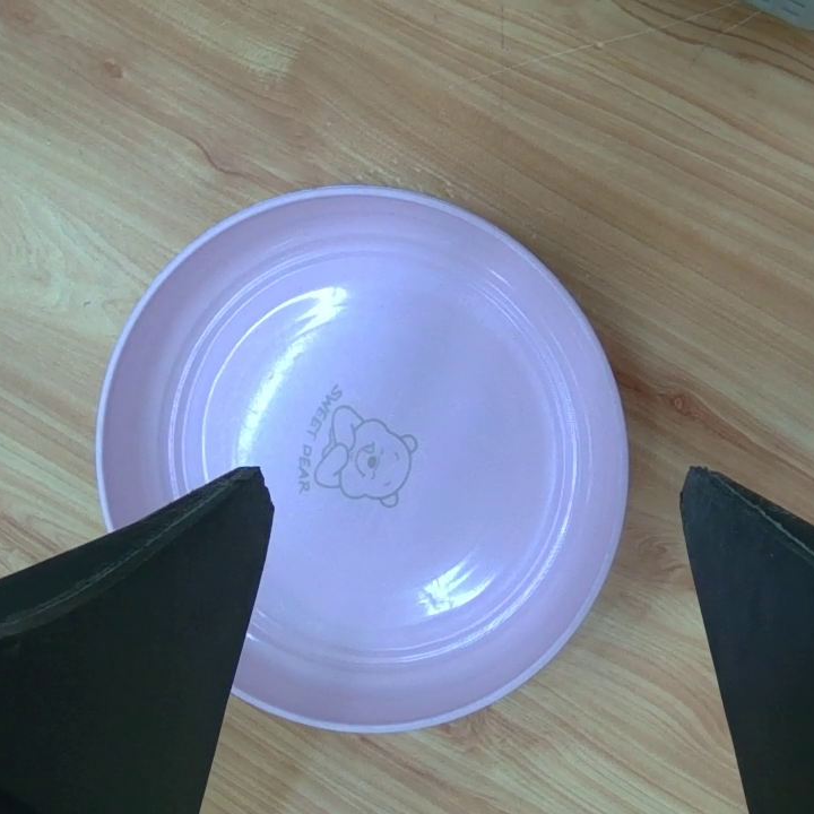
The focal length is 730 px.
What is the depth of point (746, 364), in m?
0.269
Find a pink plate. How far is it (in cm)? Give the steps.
Location: (356, 352)
Edge pixels: (205, 234), (536, 671)
Span in pixels = √((536 − 205)² + (671 − 234)²) = 548 px
Physical span ≈ 19.8 cm
Distance = focal length × physical span ÷ span in pixels = 730 × 19.8 ÷ 548 = 26.4 cm
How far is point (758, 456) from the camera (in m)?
0.271
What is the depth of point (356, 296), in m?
0.278
